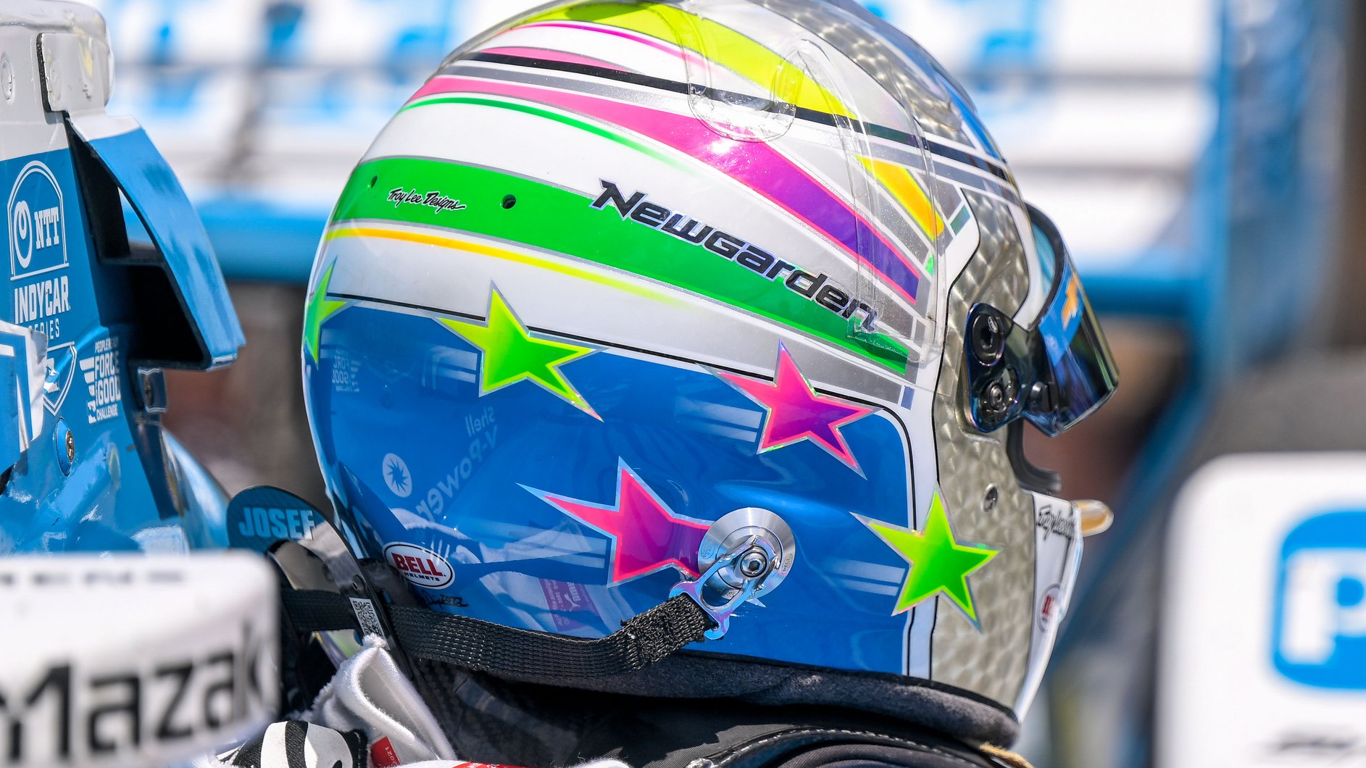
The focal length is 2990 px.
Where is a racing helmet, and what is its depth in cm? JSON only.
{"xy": [703, 351], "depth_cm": 106.0}
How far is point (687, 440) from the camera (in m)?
1.067
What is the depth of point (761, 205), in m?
1.074
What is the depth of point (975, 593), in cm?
113.5
